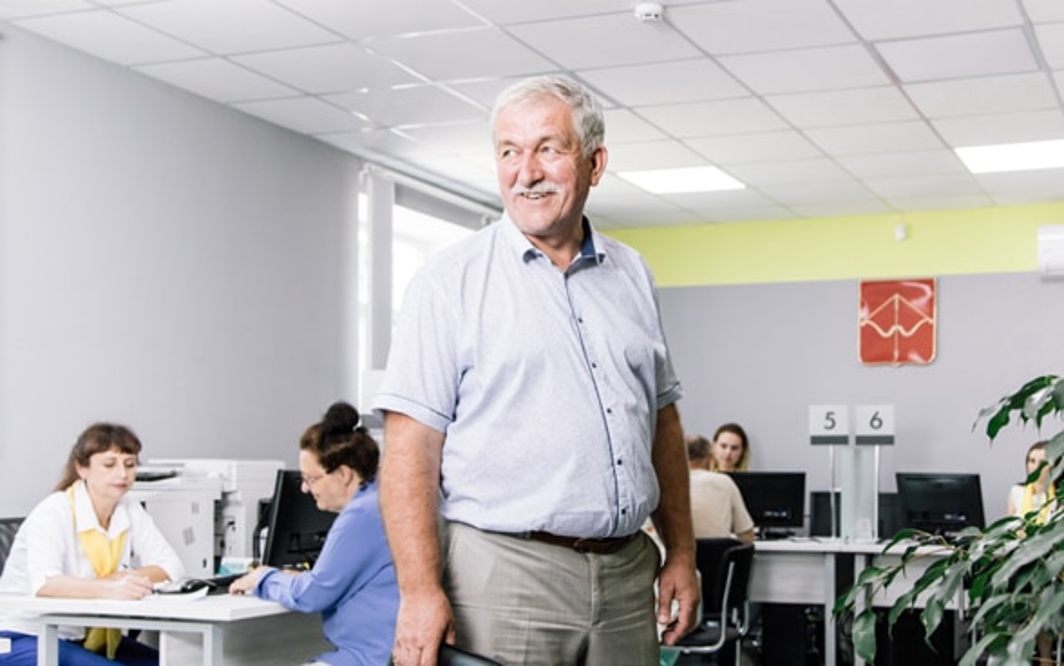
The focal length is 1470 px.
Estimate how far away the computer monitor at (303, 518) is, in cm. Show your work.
Endpoints: (292, 469), (292, 568)
Real size ≈ 35.7 cm
Size in pixels = 568 − 469 = 99 px
Depth = focal length × real size / size in pixels = 1470 × 35.7 / 99 = 530.1 cm
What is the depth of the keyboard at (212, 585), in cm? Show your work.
Endpoints: (181, 585), (242, 577)
Real size ≈ 19.7 cm
Size in pixels = √((242 − 181)² + (585 − 577)²) = 62 px
Depth = focal length × real size / size in pixels = 1470 × 19.7 / 62 = 467.1 cm
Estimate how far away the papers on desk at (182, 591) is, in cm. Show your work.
Endpoints: (148, 597), (208, 591)
Real size ≈ 19.3 cm
Size in pixels = √((208 − 148)² + (597 − 591)²) = 60 px
Depth = focal length × real size / size in pixels = 1470 × 19.3 / 60 = 472.9 cm
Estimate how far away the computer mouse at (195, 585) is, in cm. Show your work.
Endpoints: (180, 587), (215, 586)
Real size ≈ 11.3 cm
Size in pixels = √((215 − 180)² + (587 − 586)²) = 35 px
Depth = focal length × real size / size in pixels = 1470 × 11.3 / 35 = 474.6 cm
